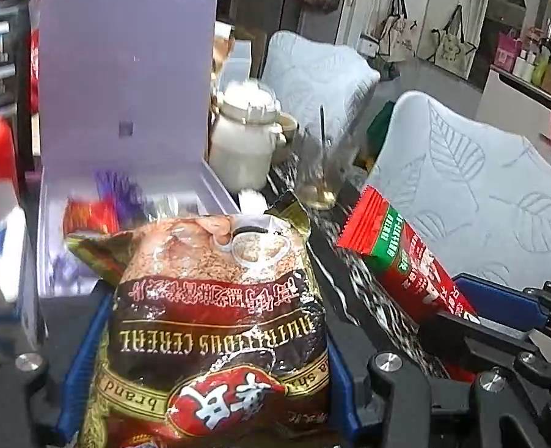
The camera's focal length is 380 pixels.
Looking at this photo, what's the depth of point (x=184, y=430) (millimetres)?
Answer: ~70 millimetres
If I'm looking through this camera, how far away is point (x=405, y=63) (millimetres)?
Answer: ~2177 millimetres
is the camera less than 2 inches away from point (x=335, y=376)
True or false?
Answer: false
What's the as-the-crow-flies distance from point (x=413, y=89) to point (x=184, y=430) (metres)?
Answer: ~2.637 metres
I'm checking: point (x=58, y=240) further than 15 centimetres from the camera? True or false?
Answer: true
